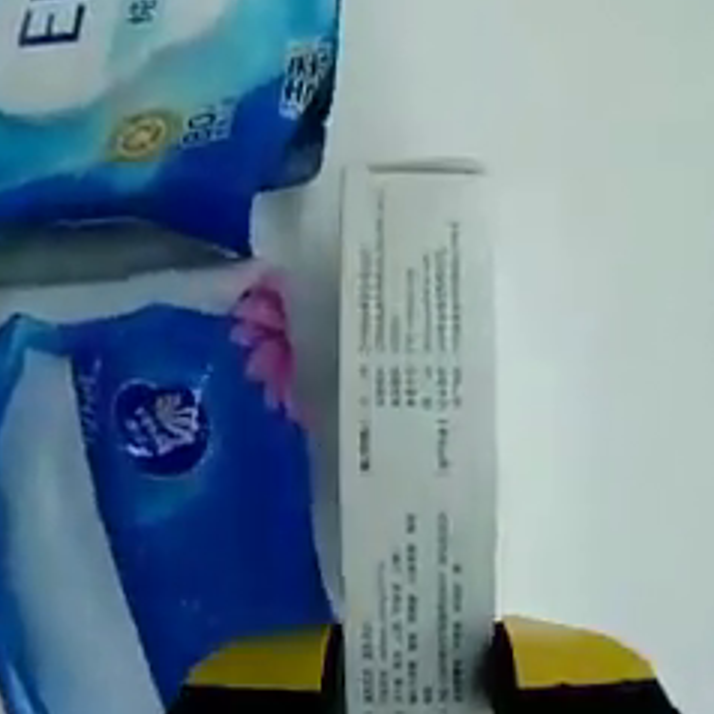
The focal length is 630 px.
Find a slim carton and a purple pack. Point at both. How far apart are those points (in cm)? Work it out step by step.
Slim carton: pixel (415, 451), depth ≈ 10.6 cm
Purple pack: pixel (133, 544), depth ≈ 10.1 cm
Gap across the image ≈ 5.3 cm
Depth gap = 10.6 - 10.1 = 0.5 cm
Total distance = √(gap across the image² + depth gap²) = √(5.3² + 0.5²) = 5.3 cm
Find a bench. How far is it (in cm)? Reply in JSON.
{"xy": [655, 238], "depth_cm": 18.7}
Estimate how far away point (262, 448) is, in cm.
11.7
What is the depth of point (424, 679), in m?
0.095
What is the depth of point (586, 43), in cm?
18.5
